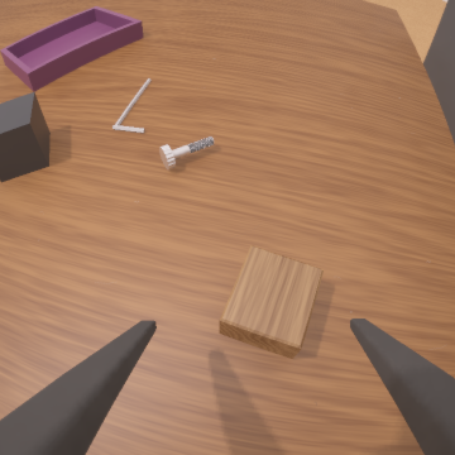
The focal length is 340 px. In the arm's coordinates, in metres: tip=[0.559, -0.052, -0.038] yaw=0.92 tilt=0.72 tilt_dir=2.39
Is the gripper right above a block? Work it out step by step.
Block: pixel (272, 302)
Going straight down, the gripper lands at: (244, 356)
Error right in the image ≈ 0.013 m
Error up in the image ≈ 0.022 m
Image right, in the arm's axes = (cos(yaw), sin(yaw)) = (cos(0.92), sin(0.92)) = (0.606, 0.796)
Image up, in the arm's axes = (-sin(yaw), cos(yaw)) = (-0.796, 0.606)
Move = error right × image right + error up × image up = 0.013 × (0.606, 0.796) + 0.022 × (-0.796, 0.606) = (-0.010, 0.024) m
Goal = tip + move = (0.559, -0.052) + (-0.010, 0.024) = (0.549, -0.028) m
Distance to move = √((-0.010)² + 0.024²) = 0.026 m
Lined up (within 0.02 m)? 0.026 ≥ 0.02, so no
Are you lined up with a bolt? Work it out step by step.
Bolt: pixel (177, 153)
Going straight down, the gripper lands at: (244, 356)
Error right in the image ≈ -0.054 m
Error up in the image ≈ 0.145 m
Image right, in the arm's axes = (cos(yaw), sin(yaw)) = (cos(0.92), sin(0.92)) = (0.606, 0.796)
Image up, in the arm's axes = (-sin(yaw), cos(yaw)) = (-0.796, 0.606)
Move = error right × image right + error up × image up = -0.054 × (0.606, 0.796) + 0.145 × (-0.796, 0.606) = (-0.148, 0.045) m
Goal = tip + move = (0.559, -0.052) + (-0.148, 0.045) = (0.411, -0.007) m
Distance to move = √((-0.148)² + 0.045²) = 0.155 m
Lined up (within 0.02 m)? 0.155 ≥ 0.02, so no
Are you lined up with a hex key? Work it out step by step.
Hex key: pixel (128, 109)
Going straight down, the gripper lands at: (244, 356)
Error right in the image ≈ -0.112 m
Error up in the image ≈ 0.214 m
Image right, in the arm's axes = (cos(yaw), sin(yaw)) = (cos(0.92), sin(0.92)) = (0.606, 0.796)
Image up, in the arm's axes = (-sin(yaw), cos(yaw)) = (-0.796, 0.606)
Move = error right × image right + error up × image up = -0.112 × (0.606, 0.796) + 0.214 × (-0.796, 0.606) = (-0.238, 0.041) m
Goal = tip + move = (0.559, -0.052) + (-0.238, 0.041) = (0.321, -0.011) m
Distance to move = √((-0.238)² + 0.041²) = 0.242 m
Lined up (within 0.02 m)? 0.242 ≥ 0.02, so no
